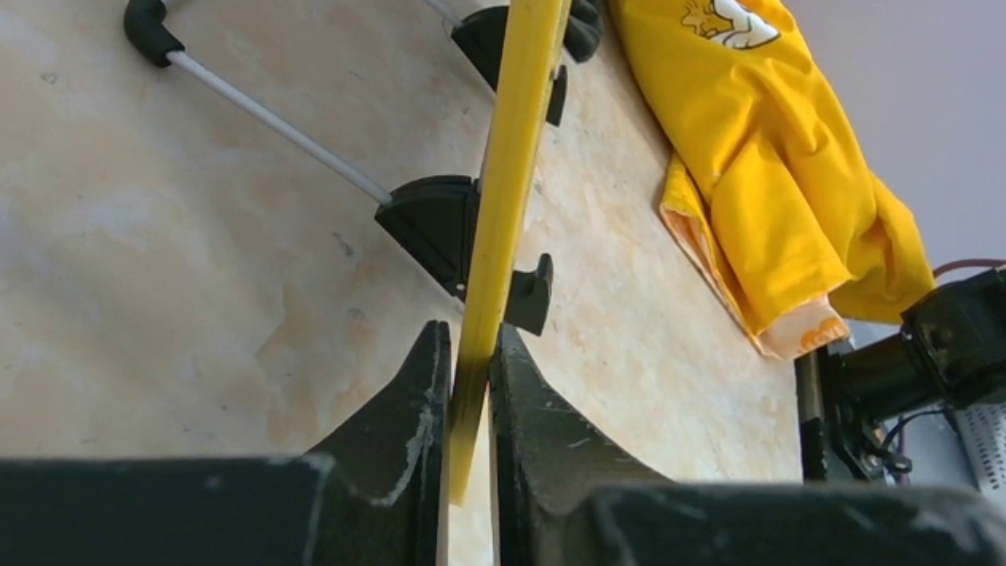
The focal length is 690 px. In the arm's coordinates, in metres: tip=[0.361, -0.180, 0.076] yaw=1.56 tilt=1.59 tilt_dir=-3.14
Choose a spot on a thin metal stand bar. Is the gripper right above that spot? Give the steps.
Thin metal stand bar: at (184, 61)
Spot straight below the gripper: (307, 446)
Error right in the picture ≈ -0.070 m
Error up in the picture ≈ 0.104 m
Picture right, in the arm's axes = (cos(yaw), sin(yaw)) = (cos(1.56), sin(1.56)) = (0.011, 1.000)
Picture up, in the arm's axes = (-sin(yaw), cos(yaw)) = (-1.000, 0.011)
Move = error right × picture right + error up × picture up = -0.070 × (0.011, 1.000) + 0.104 × (-1.000, 0.011) = (-0.105, -0.069) m
Target = tip + move = (0.361, -0.180) + (-0.105, -0.069) = (0.256, -0.249) m
Distance to move = √((-0.105)² + (-0.069)²) = 0.126 m
Lined up (within 0.02 m)? 0.126 ≥ 0.02, so no
